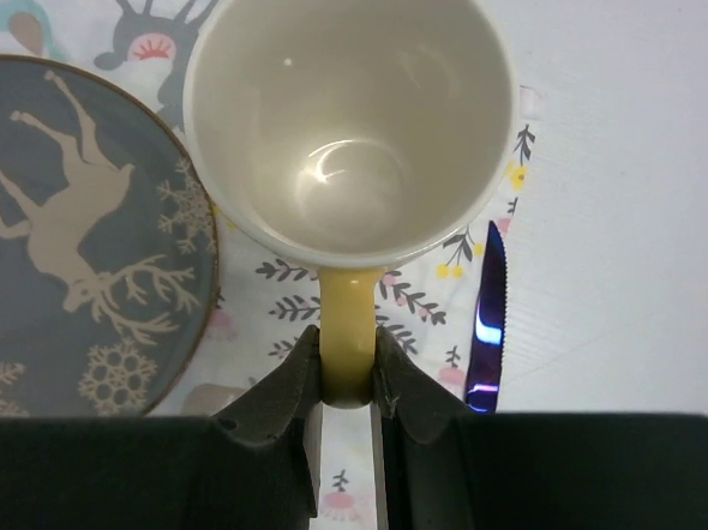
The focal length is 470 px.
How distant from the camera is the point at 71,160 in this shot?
25.2cm

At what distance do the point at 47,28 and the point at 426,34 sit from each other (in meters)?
0.245

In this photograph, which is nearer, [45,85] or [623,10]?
[45,85]

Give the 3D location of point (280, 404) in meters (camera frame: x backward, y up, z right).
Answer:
(-0.086, -0.026, -0.013)

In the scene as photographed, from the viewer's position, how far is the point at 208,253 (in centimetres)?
24.9

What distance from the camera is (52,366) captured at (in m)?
0.250

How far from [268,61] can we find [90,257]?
18.1 centimetres

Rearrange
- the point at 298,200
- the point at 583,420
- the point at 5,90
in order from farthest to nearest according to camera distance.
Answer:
the point at 5,90 > the point at 298,200 > the point at 583,420

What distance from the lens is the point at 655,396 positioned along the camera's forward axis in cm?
29.2

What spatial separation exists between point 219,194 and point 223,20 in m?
0.042

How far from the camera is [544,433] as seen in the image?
3.4cm

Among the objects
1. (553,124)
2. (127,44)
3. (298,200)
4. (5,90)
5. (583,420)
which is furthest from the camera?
(553,124)

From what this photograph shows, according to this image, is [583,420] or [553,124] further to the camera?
[553,124]

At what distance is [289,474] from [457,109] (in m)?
0.105

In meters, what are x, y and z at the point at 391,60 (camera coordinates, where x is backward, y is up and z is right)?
(-0.134, 0.058, 0.011)

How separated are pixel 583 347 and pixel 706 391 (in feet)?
0.287

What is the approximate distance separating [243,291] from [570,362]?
7.91 inches

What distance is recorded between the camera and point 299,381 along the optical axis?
3.85 inches

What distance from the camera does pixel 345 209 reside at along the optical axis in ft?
0.505

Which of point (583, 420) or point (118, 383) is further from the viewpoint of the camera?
point (118, 383)

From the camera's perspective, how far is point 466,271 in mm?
281

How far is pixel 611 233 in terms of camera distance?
0.954ft

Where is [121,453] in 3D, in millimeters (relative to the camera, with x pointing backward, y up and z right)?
(-33, -13, -16)
